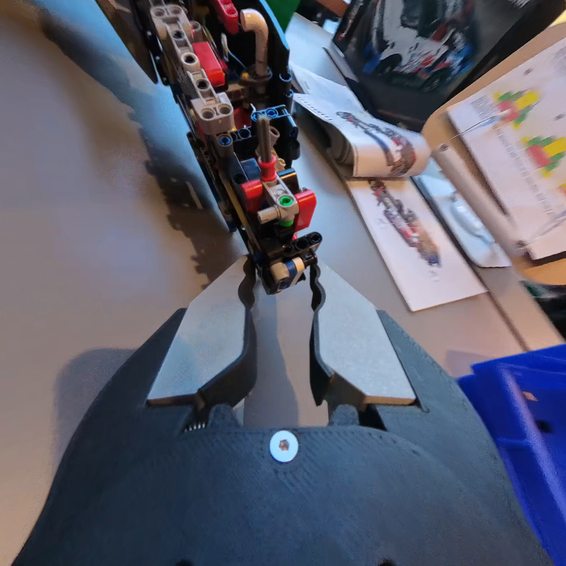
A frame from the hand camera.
What depth would a depth sensor at the camera report for the open instruction booklet @ <407, 233>? I need it in meters. Roughly is fine.
0.36 m
How much distance separates the camera from the spot at <415, 451>? I need it in meters. Roughly is fine.
0.05 m
what depth is the spot at <449, 309> at
I need it in meters. Roughly is fine.
0.32 m
What's the depth of the spot at <71, 145> in this frame? I need it in meters. Roughly is fine.
0.18 m
Which lies at a shorter distance from the camera: the spot at <414, 373> or the spot at <28, 2>?
The spot at <414, 373>
What's the as-the-crow-flies distance from the open instruction booklet @ <407, 233> to the spot at <28, 2>? I need it in meters. Roughly is fine.
0.49 m
Give me the depth of the spot at <308, 392>. I need it in meters. Roughly is fine.
0.18 m
Let me know the depth of the spot at <516, 230>. I need it in meters. Roughly is fine.
0.34 m
